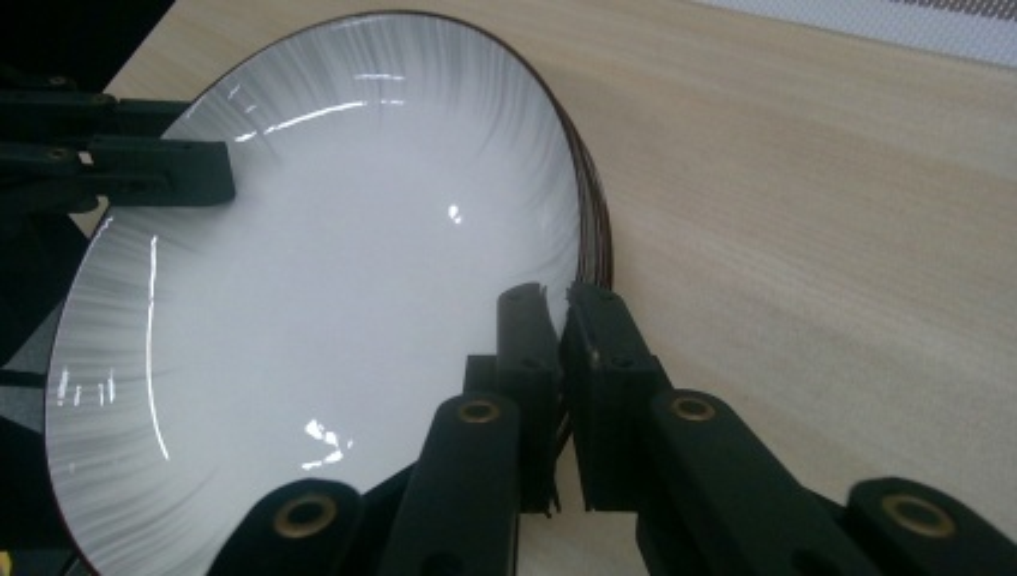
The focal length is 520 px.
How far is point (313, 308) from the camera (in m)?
0.192
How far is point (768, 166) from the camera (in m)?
0.157
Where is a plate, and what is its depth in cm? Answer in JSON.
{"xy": [277, 318], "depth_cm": 19.6}
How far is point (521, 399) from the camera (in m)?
0.077
